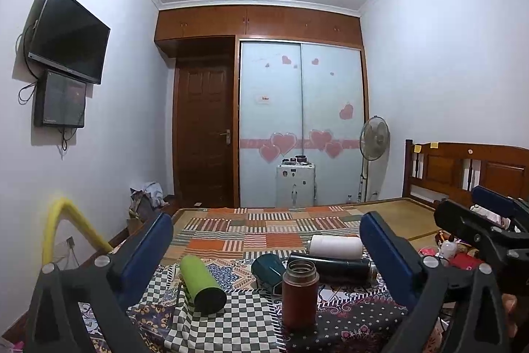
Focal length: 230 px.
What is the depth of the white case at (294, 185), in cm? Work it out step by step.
True size ~ 37.3 cm
Opposite edges: (276, 185), (314, 185)
Apparent size = 314 - 276 = 38 px
Depth = focal length * true size / apparent size = 230 * 37.3 / 38 = 225.8 cm
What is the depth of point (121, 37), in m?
1.552
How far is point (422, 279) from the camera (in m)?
0.063
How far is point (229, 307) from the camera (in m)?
0.371
